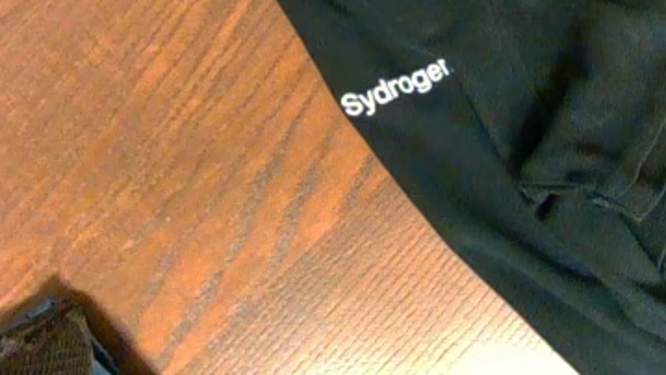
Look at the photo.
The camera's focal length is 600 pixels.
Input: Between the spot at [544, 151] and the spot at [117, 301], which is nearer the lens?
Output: the spot at [544, 151]
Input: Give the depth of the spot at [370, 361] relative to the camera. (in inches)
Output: 12.7 inches
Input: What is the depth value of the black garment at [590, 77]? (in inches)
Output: 10.9 inches
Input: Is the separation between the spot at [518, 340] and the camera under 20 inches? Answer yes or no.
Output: yes
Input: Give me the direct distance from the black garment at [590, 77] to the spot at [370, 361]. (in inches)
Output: 7.2 inches
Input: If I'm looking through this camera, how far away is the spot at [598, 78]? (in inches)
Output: 10.9 inches
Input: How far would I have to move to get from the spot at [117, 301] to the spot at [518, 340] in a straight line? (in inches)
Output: 8.2 inches
